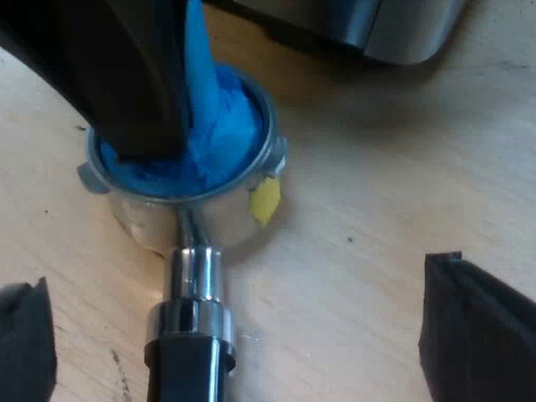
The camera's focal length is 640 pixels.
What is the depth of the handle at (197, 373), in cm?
17.2
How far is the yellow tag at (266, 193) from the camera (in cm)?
20.8
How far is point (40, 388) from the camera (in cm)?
10.2
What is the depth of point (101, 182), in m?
0.190
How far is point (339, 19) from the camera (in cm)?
23.8
